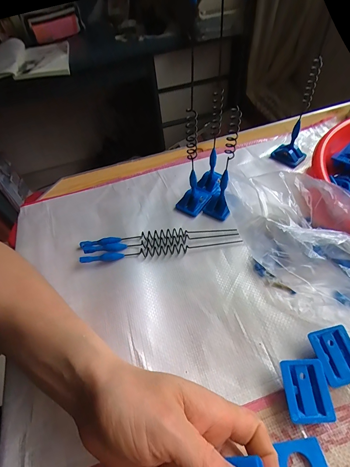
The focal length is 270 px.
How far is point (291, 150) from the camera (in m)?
0.35
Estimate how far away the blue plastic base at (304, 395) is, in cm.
22.2
